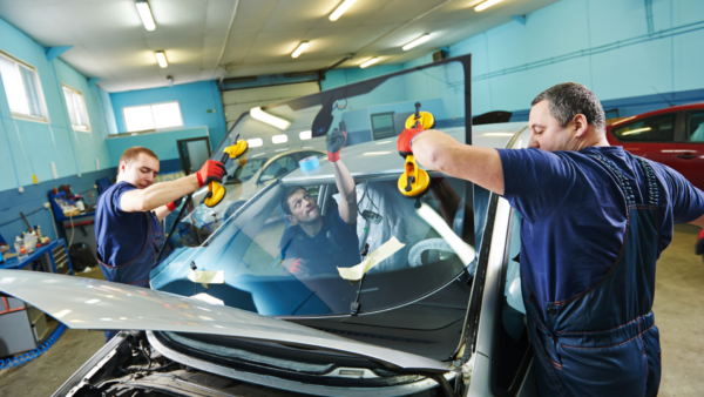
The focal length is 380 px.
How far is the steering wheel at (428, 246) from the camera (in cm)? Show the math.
Edge pixels: (408, 261), (452, 249)
Physical size ≈ 17.7 cm
Apparent size = √((452 − 408)² + (261 − 249)²) = 46 px
Depth = focal length × physical size / apparent size = 380 × 17.7 / 46 = 146.2 cm
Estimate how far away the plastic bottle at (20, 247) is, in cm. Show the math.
Edge pixels: (16, 235), (23, 257)
Physical size ≈ 25.6 cm
Apparent size = √((23 − 16)² + (257 − 235)²) = 23 px
Depth = focal length × physical size / apparent size = 380 × 25.6 / 23 = 423.0 cm
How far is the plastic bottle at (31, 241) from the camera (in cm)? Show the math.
Edge pixels: (31, 229), (31, 252)
Physical size ≈ 27.6 cm
Apparent size = 252 − 229 = 23 px
Depth = focal length × physical size / apparent size = 380 × 27.6 / 23 = 456.0 cm
